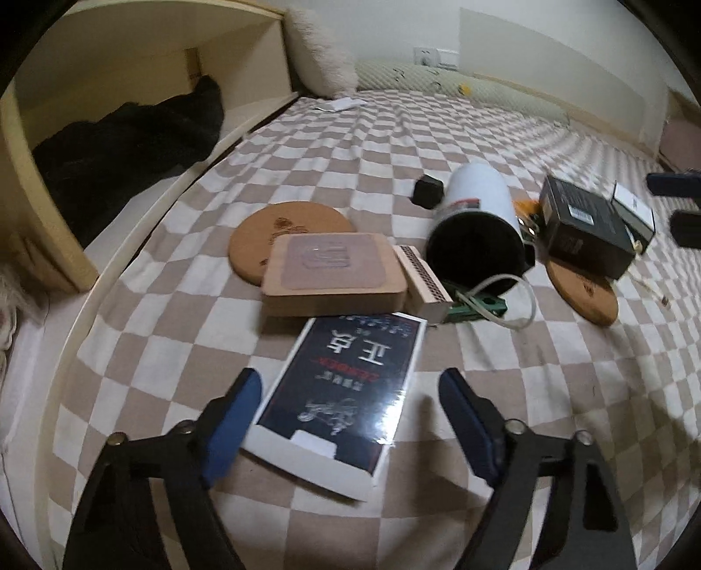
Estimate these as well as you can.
The estimated distance from the checkered bedspread at [393, 145] to the striped small box at [419, 276] is 281 millimetres.
The camera is separated from the white cylinder container at [478, 228] by 144 millimetres.
The camera is separated from the tan square box at [333, 272] by 140 millimetres.
Comparing the surface at [316, 239] with the checkered bedspread at [393, 145], the nearer to the camera is the surface at [316, 239].
The striped small box at [419, 276] sits 152 millimetres from the camera.
Seen from the camera, the surface at [253, 186] lies at a depth of 257 millimetres.
The range from the camera to the black cube at [428, 190] is 235 millimetres.
Of the dark blue flat box at [345, 385] and the surface at [286, 231], the one nearer the lens is the dark blue flat box at [345, 385].
